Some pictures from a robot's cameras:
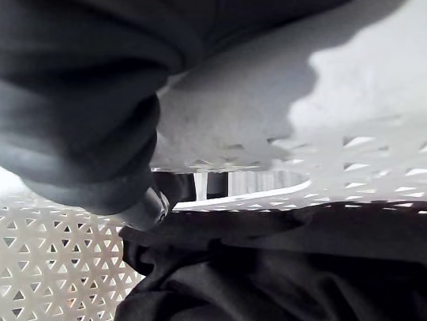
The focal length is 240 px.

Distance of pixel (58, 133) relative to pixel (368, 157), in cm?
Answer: 9.2
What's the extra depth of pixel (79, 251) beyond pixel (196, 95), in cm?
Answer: 13.6
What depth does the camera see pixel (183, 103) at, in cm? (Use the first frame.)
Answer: 7.4
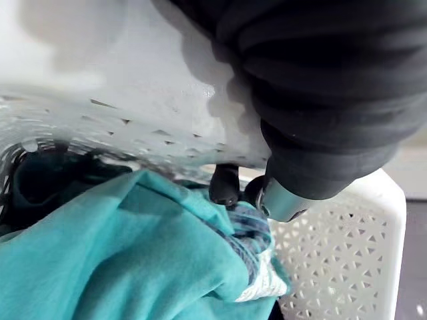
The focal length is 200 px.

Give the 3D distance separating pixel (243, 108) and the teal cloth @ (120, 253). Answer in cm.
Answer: 8.7
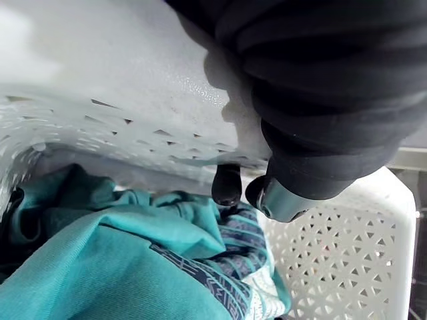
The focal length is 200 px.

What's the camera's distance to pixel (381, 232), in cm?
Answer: 17.5
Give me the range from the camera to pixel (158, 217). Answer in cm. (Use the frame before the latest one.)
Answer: 10.8
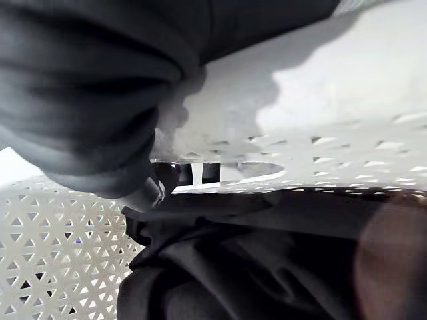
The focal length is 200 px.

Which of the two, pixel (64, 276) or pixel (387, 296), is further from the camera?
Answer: pixel (64, 276)
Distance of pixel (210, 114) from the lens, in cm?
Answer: 6.9
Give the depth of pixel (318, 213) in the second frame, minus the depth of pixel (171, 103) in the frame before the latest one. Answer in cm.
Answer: 14.2
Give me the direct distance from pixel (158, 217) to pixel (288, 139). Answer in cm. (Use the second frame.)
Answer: 7.8
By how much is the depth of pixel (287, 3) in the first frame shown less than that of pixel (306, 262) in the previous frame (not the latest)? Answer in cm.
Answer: 16.5
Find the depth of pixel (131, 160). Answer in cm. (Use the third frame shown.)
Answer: 15.9
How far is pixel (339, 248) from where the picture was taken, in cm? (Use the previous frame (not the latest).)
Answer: 19.7
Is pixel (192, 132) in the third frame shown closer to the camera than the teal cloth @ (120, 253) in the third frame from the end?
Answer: yes
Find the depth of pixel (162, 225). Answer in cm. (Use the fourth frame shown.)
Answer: 19.2
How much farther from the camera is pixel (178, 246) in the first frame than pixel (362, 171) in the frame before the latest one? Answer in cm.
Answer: 12.4
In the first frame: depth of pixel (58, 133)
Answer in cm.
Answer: 4.9
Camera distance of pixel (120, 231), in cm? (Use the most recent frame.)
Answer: 22.0
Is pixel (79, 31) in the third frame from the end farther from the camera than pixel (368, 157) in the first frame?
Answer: no
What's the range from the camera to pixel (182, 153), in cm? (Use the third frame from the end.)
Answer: 11.3
